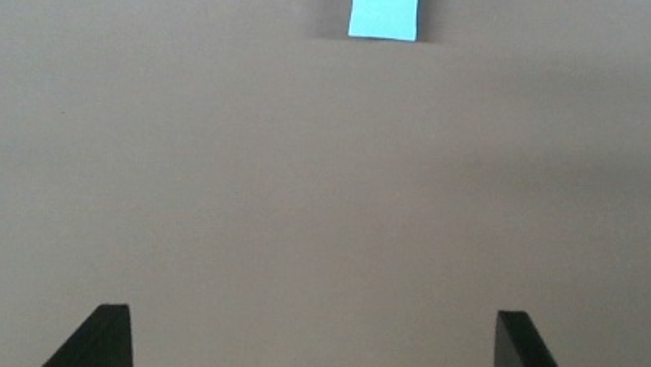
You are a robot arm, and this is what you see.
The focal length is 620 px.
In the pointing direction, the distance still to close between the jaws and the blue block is 385 mm.
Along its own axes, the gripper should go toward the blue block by 38 mm right and 124 mm up.
